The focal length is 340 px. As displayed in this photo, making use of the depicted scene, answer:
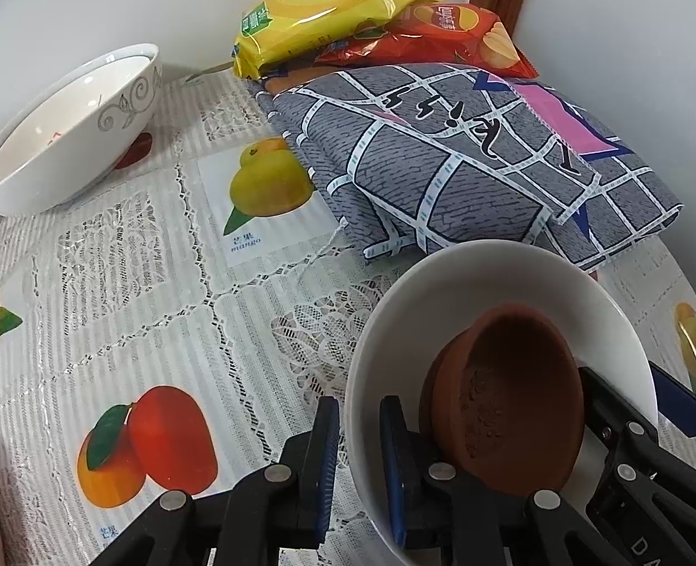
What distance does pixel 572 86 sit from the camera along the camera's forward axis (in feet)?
1.09

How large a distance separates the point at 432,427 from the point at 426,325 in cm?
3.5

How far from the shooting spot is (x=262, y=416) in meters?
0.14

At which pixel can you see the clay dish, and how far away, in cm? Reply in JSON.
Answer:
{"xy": [510, 406], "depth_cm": 11.5}

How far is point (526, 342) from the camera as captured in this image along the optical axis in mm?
113

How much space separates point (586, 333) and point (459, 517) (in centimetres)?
10.2

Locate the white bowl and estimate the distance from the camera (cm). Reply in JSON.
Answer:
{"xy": [504, 289], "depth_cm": 12.2}

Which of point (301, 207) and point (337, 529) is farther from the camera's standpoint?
point (301, 207)

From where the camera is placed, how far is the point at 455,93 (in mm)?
198

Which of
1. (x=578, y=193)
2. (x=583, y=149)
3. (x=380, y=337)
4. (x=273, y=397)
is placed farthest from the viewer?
(x=583, y=149)

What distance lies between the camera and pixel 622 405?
9.1cm

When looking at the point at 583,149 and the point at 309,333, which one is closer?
the point at 309,333

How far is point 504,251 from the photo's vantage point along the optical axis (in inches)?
4.52

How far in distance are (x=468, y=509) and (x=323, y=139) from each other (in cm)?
16.6

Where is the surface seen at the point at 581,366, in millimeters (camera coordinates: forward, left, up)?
(119, -100, -33)

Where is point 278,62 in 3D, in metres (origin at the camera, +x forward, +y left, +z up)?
(0.256, 0.062, 0.198)

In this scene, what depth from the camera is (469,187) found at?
0.403 feet

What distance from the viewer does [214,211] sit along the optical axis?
0.19m

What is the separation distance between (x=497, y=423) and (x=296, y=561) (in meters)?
0.10
